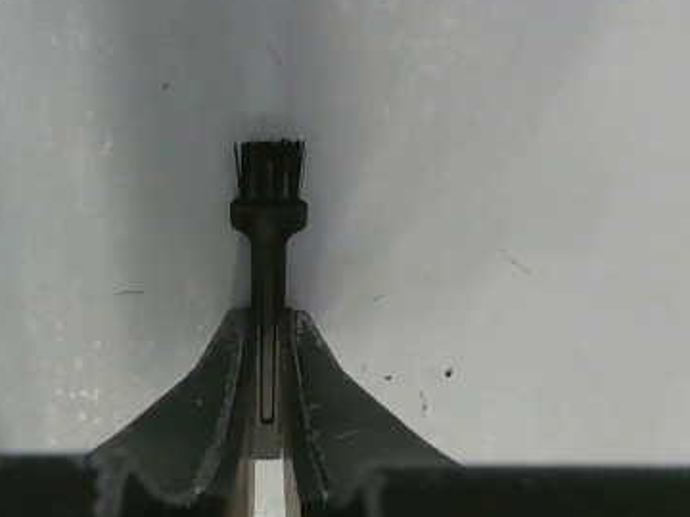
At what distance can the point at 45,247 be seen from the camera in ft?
0.448

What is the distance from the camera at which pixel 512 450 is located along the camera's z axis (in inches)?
7.24

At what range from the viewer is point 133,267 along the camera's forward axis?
14.2 cm

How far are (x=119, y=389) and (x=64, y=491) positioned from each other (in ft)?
0.434

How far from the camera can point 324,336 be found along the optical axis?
0.157 metres

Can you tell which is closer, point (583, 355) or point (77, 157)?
point (77, 157)

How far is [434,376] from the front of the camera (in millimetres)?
167

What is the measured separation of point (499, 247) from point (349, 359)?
3.9cm

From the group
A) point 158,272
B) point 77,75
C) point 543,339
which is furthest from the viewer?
point 543,339

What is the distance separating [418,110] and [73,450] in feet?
0.372

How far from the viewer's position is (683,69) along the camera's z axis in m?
0.132

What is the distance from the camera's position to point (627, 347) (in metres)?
0.168

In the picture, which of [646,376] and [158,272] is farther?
[646,376]

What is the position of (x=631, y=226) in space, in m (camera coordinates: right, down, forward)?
(0.055, -0.006, 0.150)

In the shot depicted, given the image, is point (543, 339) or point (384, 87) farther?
point (543, 339)

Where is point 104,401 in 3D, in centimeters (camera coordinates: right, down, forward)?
(-5.3, 3.1, 16.1)

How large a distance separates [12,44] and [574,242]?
4.27 inches

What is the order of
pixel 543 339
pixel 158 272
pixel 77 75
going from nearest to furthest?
pixel 77 75, pixel 158 272, pixel 543 339

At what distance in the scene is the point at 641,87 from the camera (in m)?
0.133

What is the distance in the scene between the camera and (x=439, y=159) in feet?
0.448

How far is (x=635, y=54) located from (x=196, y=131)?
0.247 ft

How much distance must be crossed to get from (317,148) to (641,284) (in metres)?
0.074

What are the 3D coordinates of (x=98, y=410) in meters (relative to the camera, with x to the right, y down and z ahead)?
(-0.054, 0.034, 0.162)
